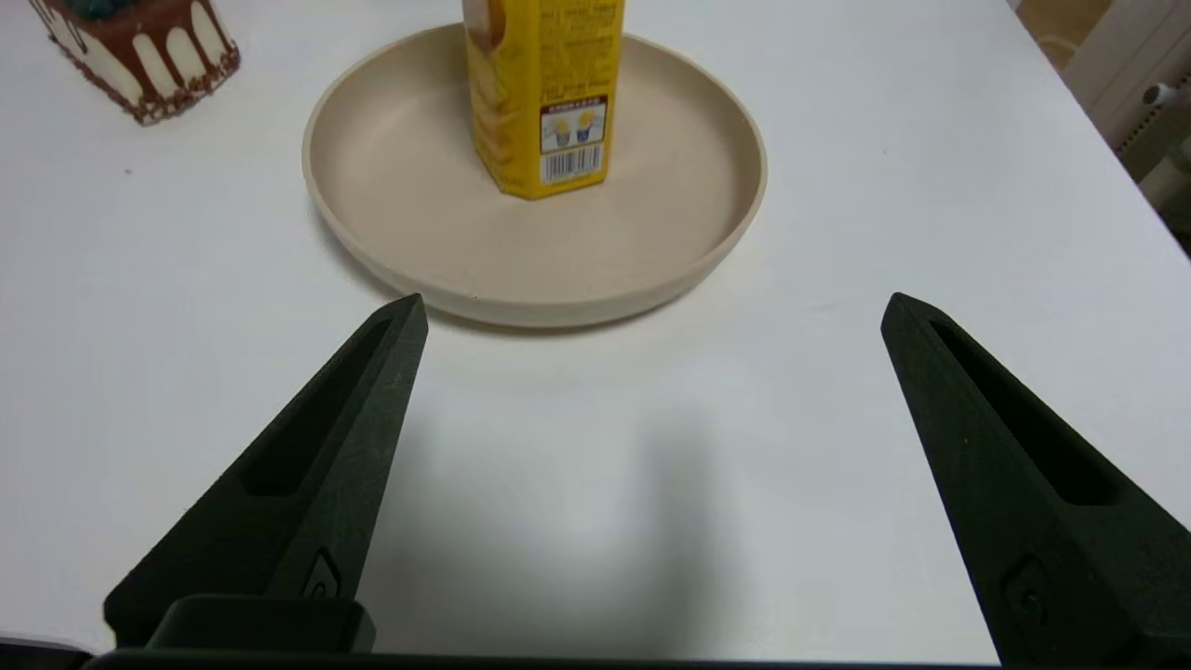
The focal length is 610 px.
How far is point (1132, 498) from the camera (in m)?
0.078
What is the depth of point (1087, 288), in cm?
31.7
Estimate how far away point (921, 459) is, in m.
0.243
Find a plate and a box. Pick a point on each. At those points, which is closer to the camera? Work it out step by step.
Plate: pixel (572, 259), depth: about 28.3 cm
Box: pixel (543, 43), depth: about 23.7 cm
Depths: 23.7 < 28.3
Closer to the camera: box
